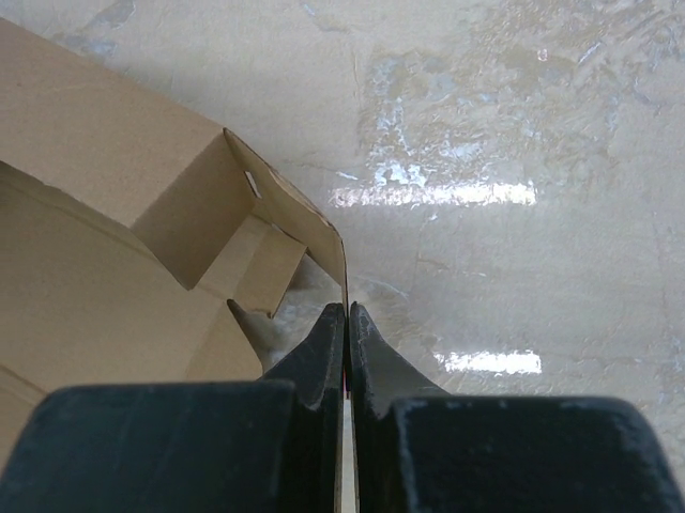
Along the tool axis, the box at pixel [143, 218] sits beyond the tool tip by 19 millimeters.
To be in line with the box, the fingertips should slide 68 millimeters to the left.
